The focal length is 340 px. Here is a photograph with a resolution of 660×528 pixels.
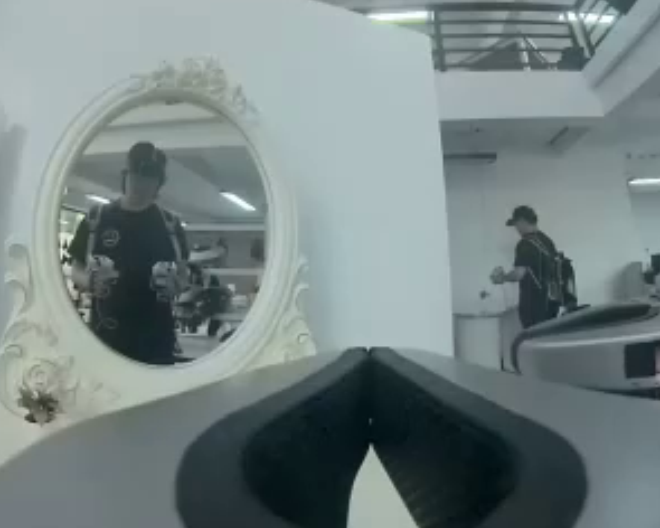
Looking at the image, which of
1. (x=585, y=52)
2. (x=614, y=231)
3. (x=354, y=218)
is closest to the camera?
(x=354, y=218)

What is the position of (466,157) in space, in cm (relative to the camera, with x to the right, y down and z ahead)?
(158.1, -119.5, 357.3)

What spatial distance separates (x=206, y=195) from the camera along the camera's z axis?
0.741 metres

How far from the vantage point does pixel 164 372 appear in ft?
2.075

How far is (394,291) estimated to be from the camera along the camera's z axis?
1.032 meters

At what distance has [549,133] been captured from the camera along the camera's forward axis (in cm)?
320.7

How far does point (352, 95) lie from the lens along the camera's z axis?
103.8 centimetres

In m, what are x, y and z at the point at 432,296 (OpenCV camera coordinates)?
(0.316, 0.107, 1.033)

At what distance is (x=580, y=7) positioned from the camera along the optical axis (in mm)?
2283

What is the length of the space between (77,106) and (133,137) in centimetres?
13.2

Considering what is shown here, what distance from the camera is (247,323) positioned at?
0.754 meters

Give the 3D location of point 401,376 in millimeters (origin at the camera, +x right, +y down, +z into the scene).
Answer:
(20, 33, 95)

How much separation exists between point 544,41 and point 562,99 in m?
0.812

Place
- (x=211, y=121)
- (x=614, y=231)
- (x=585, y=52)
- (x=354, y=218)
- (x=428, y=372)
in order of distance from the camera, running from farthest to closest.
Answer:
(x=614, y=231) > (x=585, y=52) > (x=354, y=218) > (x=211, y=121) > (x=428, y=372)

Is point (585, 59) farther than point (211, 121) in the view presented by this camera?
Yes

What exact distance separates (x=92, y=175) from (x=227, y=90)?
32.9 centimetres

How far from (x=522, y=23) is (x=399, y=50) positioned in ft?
9.034

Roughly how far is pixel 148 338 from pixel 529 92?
10.262 feet

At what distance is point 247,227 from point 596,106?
3.272 m

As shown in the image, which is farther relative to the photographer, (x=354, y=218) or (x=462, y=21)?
(x=462, y=21)

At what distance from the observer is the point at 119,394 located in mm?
573

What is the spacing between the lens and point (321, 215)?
1.033m
